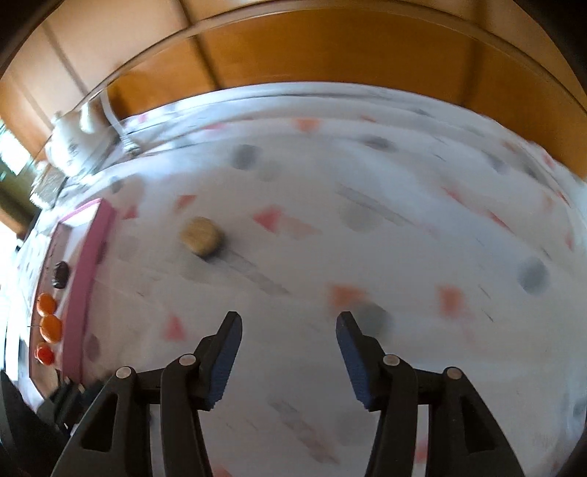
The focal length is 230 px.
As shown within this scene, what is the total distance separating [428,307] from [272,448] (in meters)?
0.153

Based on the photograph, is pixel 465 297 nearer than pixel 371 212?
Yes

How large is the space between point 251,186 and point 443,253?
189mm

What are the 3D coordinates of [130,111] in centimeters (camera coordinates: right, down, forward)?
(-36.5, -33.1, 34.2)

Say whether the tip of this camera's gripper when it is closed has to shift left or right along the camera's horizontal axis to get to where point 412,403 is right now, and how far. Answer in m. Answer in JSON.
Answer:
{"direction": "right", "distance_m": 0.040}

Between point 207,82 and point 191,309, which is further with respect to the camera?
point 207,82

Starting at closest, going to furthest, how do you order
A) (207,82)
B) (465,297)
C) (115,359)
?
(465,297) < (115,359) < (207,82)

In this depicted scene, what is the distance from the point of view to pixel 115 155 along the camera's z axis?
340 mm

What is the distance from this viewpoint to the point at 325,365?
0.139 metres

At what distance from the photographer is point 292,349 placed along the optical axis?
147 millimetres

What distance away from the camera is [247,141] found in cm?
22.5

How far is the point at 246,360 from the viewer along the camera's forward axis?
148 mm

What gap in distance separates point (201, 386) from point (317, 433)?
0.345ft

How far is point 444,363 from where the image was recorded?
0.396 ft

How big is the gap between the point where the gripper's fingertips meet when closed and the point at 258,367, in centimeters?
5.1

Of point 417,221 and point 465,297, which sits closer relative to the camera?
point 465,297

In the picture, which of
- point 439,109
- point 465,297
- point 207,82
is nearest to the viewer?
point 465,297

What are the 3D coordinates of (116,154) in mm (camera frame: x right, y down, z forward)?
(-366, -215, 339)

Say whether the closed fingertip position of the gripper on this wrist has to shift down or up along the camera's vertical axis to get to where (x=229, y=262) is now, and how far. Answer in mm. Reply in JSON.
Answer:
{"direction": "up", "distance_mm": 31}

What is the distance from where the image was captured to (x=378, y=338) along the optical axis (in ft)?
0.459

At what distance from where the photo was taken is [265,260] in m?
0.181

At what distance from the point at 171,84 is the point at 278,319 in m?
0.434

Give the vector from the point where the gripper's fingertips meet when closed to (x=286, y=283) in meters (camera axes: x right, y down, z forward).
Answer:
(-0.003, -0.015, 0.040)

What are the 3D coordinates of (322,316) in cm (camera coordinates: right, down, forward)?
(2.4, 4.3, 15.4)

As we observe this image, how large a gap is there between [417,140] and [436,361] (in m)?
0.195

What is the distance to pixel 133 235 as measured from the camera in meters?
0.218

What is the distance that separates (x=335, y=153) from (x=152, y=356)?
255 mm
